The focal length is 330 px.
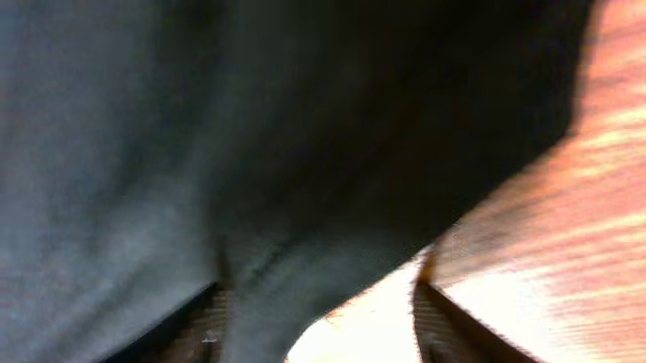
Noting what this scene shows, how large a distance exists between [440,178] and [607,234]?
42 mm

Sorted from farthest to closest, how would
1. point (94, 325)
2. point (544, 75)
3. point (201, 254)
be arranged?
point (94, 325)
point (201, 254)
point (544, 75)

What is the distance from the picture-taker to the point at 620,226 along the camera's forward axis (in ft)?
0.24

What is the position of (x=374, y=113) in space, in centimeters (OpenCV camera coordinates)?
(1.2, -1.4, 7.1)

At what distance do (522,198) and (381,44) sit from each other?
1.86 inches

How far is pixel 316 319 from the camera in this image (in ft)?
0.35

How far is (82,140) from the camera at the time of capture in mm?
84

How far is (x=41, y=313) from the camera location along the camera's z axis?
13.8 centimetres

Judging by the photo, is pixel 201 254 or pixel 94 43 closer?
pixel 94 43

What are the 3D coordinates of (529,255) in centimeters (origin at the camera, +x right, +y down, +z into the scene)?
(5.3, 1.9, 8.2)

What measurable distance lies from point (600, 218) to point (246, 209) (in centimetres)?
8.4

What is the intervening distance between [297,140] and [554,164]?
0.06m

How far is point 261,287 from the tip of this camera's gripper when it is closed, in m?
0.02

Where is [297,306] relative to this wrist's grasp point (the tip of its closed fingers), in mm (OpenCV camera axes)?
(-7, 5, 8)

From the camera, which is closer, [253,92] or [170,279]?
[253,92]

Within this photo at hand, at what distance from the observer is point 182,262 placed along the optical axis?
0.10 m

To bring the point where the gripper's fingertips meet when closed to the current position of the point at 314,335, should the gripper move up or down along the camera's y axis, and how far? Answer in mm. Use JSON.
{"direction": "down", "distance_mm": 19}

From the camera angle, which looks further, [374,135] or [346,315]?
[346,315]

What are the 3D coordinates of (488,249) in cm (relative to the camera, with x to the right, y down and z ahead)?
(4.3, 1.8, 8.3)

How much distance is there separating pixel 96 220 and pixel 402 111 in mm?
95

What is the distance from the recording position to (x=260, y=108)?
7.2 cm

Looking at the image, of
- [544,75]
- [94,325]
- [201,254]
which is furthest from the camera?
[94,325]

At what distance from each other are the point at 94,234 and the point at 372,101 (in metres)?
0.10

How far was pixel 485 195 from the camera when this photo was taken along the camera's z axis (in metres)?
0.08

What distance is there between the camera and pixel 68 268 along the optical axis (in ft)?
0.38

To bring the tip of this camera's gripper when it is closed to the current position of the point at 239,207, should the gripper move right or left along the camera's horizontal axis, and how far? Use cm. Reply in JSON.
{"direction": "left", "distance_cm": 2.1}

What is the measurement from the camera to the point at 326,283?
3.76 inches
